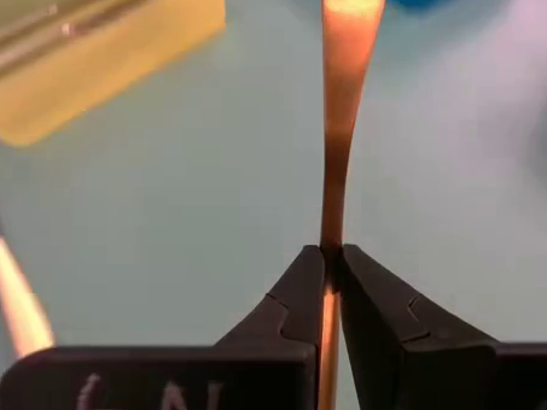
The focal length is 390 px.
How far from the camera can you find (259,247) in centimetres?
28.5

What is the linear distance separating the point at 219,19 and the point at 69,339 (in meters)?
0.304

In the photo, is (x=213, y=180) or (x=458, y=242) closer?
(x=458, y=242)

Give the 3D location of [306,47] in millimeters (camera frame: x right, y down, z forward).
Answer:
(32, -154, 380)

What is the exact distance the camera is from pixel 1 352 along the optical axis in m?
0.274

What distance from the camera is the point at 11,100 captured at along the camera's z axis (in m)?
0.319

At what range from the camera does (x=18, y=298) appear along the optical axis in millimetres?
289

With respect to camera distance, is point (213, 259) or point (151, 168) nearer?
point (213, 259)

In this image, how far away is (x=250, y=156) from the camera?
326mm

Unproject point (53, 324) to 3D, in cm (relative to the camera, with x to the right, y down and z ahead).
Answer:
(-15.1, 8.3, 27.9)

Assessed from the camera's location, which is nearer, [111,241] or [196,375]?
[196,375]

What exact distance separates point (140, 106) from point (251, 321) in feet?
1.129

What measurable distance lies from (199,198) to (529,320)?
0.801 feet

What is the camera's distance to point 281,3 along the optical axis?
1.370 ft

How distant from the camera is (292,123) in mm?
336

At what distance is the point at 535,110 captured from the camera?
1.013 feet

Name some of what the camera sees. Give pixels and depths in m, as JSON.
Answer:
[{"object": "slim metal utensil", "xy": [342, 129], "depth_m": 0.088}]

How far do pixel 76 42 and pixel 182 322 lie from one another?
0.239 meters
